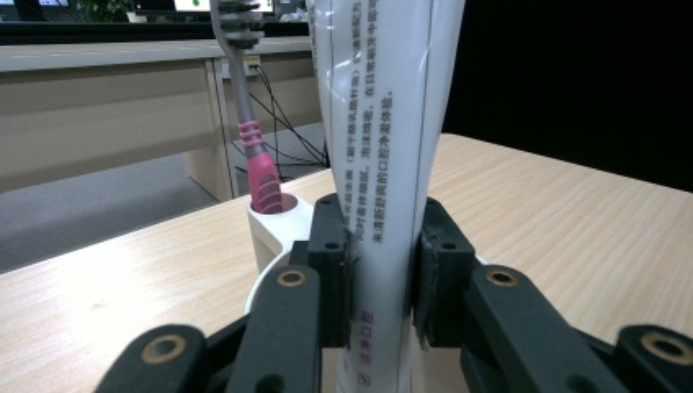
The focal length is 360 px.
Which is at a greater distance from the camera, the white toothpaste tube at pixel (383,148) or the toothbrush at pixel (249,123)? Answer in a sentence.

Between the white toothpaste tube at pixel (383,148) and the toothbrush at pixel (249,123), the more distant from the lens is the toothbrush.

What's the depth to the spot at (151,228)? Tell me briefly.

The camera depth at the spot at (151,228) is 0.305 metres.

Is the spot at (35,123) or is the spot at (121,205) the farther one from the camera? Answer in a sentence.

Out of the spot at (35,123) and the spot at (121,205), the one further from the camera is the spot at (121,205).

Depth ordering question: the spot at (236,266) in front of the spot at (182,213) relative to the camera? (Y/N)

Y

